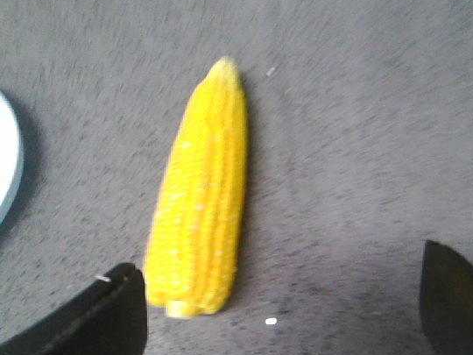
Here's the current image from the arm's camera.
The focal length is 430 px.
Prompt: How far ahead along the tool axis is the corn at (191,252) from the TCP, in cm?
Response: 10.6 centimetres.

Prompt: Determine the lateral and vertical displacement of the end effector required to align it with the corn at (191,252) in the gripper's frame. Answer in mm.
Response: 51 millimetres left, 52 millimetres down.

